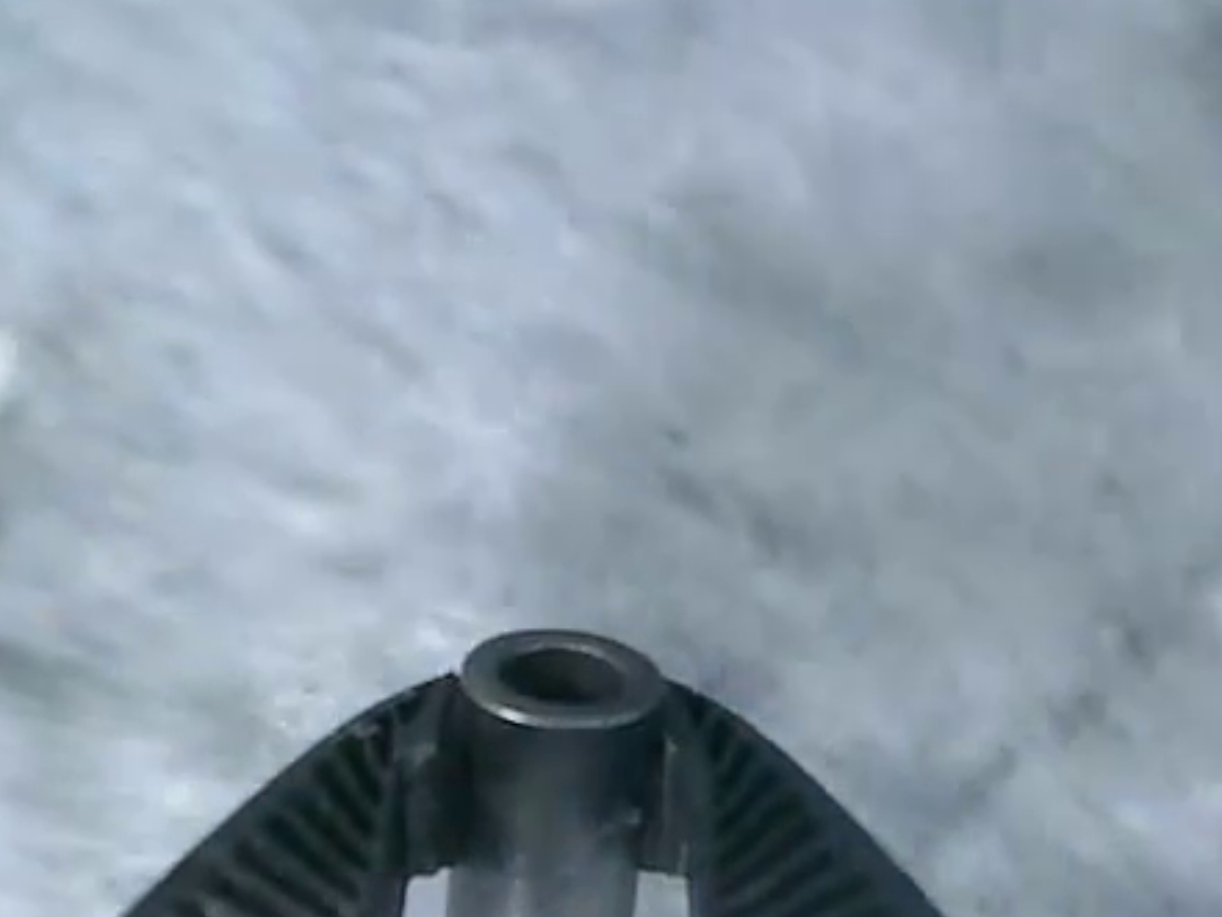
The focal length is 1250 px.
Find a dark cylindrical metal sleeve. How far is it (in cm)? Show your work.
Position in the image: (558, 710)
Opposite edges: (467, 827), (638, 846)
Span in pixels = √((638 - 467)² + (846 - 827)²) = 172 px
Actual span ≈ 1.6 cm
Depth = focal length · actual span / span in pixels = 1250 · 1.6 / 172 = 11.6 cm
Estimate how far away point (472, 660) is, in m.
0.12
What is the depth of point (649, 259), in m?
0.12
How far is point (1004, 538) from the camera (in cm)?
12.7
